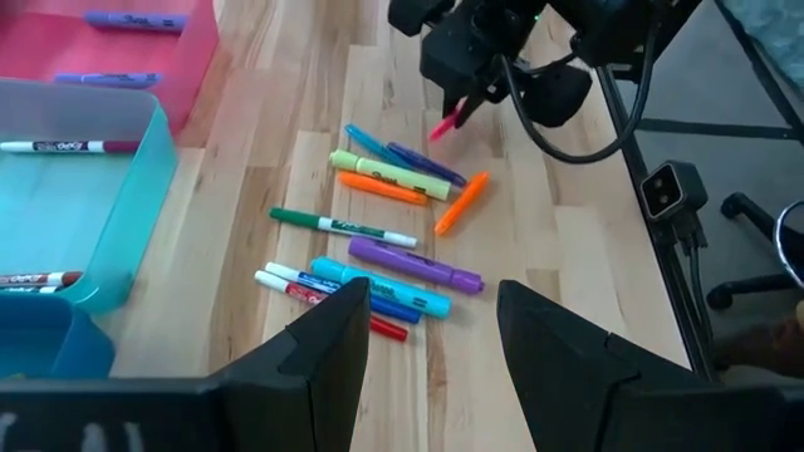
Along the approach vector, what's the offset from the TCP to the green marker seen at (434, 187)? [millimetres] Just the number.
286
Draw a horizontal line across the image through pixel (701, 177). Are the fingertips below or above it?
Below.
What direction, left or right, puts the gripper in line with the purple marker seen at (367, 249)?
left
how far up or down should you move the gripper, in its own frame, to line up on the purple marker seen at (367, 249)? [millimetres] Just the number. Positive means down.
81
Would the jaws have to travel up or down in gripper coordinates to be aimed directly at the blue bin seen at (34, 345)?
down
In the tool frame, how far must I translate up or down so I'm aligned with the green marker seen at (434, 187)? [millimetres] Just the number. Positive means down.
41
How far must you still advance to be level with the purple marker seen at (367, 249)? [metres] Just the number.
0.229
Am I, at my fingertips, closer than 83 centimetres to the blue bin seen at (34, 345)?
Yep.
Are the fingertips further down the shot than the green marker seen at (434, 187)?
Yep.
